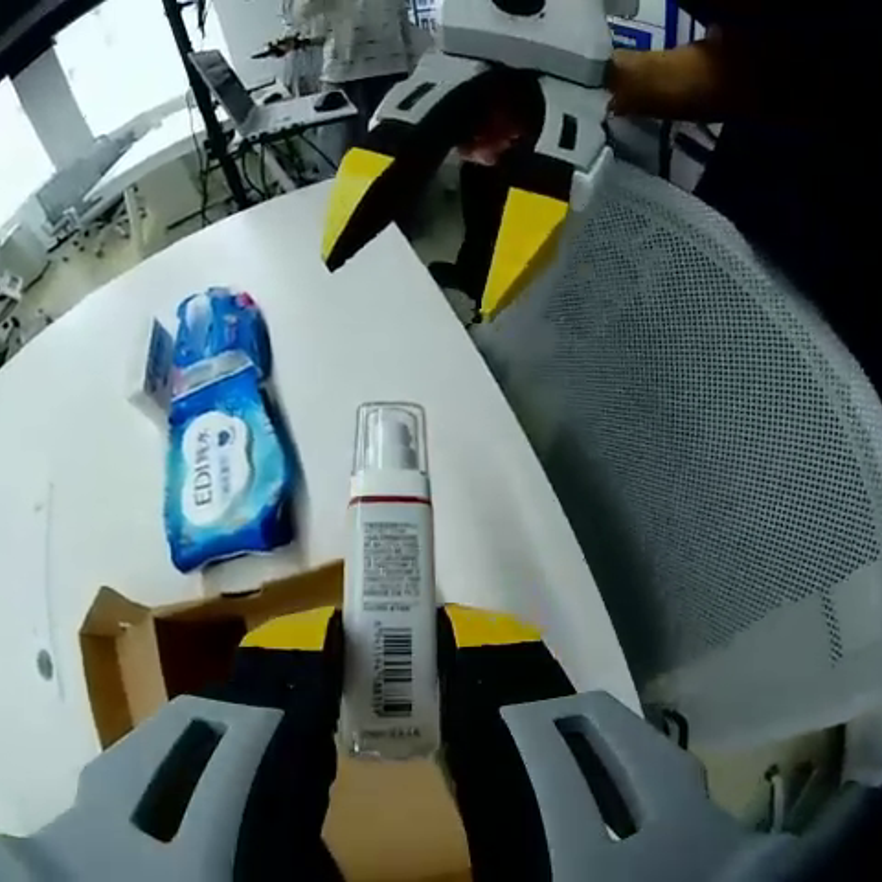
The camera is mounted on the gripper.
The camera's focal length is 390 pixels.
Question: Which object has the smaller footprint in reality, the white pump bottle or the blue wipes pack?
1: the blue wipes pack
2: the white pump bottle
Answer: 2: the white pump bottle

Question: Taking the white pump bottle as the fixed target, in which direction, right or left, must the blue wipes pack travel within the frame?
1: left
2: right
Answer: 2: right

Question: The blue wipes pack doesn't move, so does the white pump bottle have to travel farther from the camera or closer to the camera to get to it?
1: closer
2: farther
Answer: 2: farther

